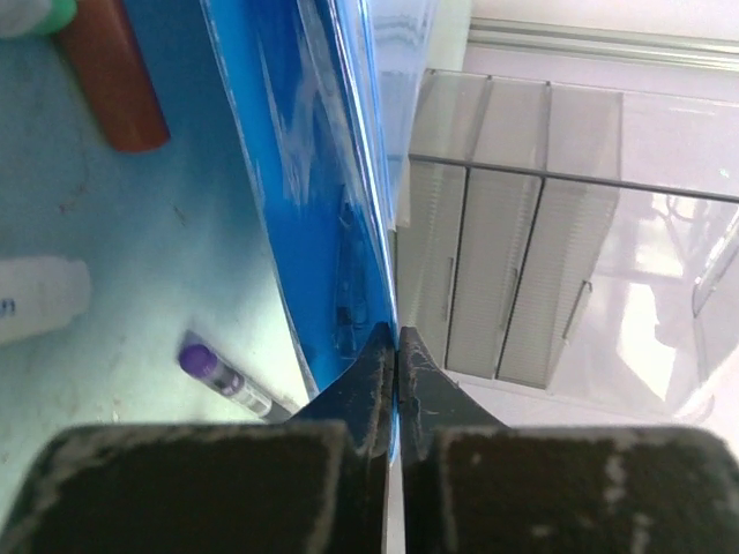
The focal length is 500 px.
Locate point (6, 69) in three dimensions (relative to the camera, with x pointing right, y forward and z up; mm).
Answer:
(-60, 86, 34)

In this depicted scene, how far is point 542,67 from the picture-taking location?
0.732 meters

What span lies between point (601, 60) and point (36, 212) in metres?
0.804

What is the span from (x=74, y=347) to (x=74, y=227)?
0.086ft

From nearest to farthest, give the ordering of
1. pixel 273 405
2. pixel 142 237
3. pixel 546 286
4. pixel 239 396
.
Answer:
pixel 142 237, pixel 239 396, pixel 273 405, pixel 546 286

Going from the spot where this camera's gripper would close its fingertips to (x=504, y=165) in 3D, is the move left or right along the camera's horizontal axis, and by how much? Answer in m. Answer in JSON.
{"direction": "right", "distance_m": 0.081}

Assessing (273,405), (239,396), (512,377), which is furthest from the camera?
(512,377)

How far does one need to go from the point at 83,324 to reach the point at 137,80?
53 mm

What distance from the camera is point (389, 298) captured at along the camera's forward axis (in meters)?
0.131

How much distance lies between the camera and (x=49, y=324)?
89 millimetres

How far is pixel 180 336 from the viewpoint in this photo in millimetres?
149

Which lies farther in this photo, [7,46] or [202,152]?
[202,152]

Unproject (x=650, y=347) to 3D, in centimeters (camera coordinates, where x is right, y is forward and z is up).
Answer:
(28.6, 48.2, -7.2)

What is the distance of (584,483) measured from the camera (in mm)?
31

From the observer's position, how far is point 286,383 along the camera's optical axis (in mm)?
241

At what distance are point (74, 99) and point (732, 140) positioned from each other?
464 mm

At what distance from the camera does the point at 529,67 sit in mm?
736

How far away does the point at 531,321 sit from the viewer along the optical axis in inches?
16.37

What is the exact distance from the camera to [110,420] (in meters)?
0.126

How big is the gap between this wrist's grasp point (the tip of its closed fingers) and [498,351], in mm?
331

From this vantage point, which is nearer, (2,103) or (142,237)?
(2,103)

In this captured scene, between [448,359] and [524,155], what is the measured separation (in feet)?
0.748

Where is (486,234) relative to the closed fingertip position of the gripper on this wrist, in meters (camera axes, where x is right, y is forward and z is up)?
(0.079, 0.216, 0.050)

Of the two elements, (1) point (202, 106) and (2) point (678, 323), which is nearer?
(1) point (202, 106)

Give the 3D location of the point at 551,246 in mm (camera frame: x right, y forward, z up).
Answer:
(133, 353, 22)

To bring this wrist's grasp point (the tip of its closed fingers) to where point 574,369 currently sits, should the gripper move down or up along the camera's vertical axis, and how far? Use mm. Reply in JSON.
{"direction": "down", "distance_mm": 72}

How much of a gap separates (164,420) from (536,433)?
0.137 m
